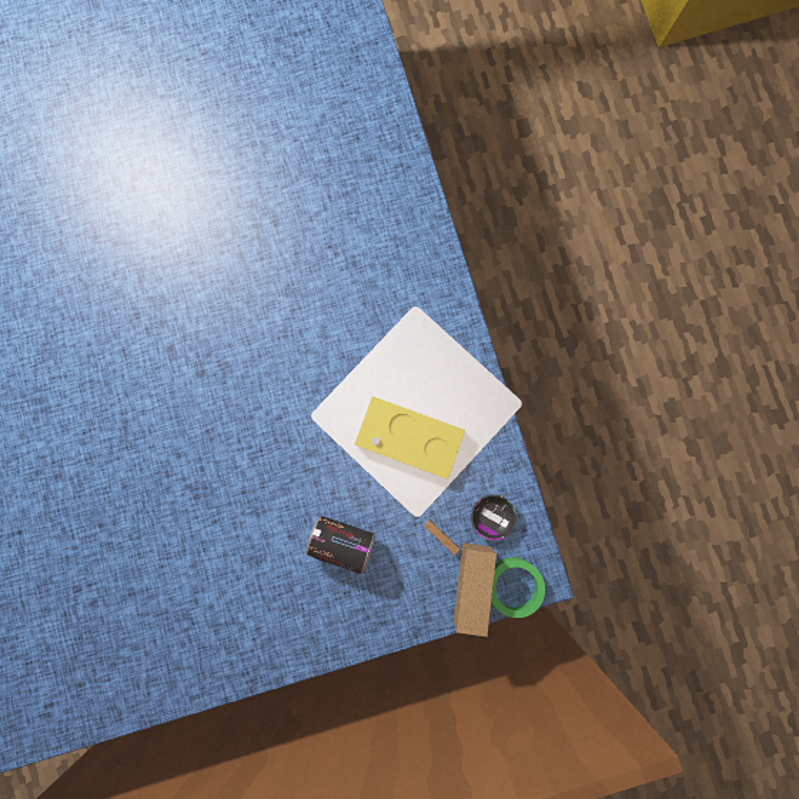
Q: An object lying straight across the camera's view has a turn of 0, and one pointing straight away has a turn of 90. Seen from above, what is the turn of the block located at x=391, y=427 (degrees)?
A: 20 degrees
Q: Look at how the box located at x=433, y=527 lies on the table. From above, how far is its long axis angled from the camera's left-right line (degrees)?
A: 43 degrees
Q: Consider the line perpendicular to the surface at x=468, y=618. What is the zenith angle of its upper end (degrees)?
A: 0 degrees
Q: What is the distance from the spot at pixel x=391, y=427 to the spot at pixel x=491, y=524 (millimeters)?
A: 258 mm
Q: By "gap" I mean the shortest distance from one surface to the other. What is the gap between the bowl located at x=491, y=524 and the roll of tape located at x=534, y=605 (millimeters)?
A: 40 mm
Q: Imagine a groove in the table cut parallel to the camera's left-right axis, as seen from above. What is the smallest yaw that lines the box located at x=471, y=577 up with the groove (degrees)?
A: 83 degrees
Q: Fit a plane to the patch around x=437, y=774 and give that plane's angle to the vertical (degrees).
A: 0 degrees
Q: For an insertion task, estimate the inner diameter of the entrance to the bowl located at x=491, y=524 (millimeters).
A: 76 mm
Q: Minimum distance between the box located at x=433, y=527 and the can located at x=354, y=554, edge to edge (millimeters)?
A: 89 mm
